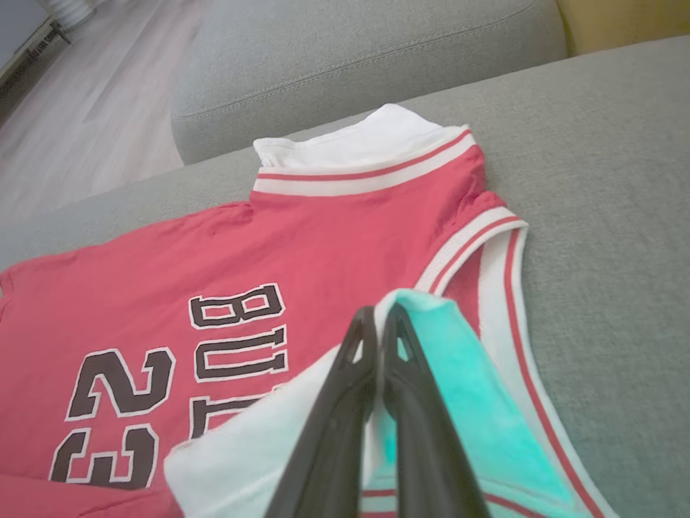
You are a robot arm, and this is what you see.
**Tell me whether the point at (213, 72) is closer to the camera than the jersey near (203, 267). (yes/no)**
No.

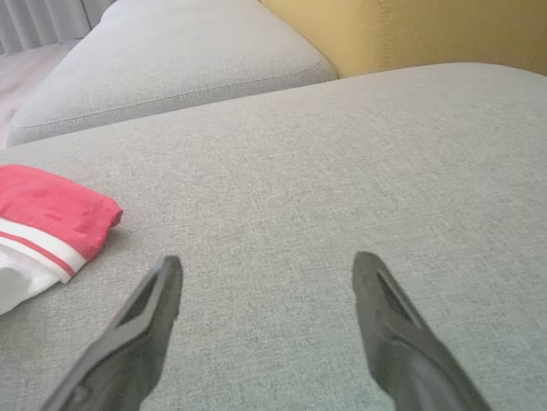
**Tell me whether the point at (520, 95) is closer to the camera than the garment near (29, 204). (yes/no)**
No.

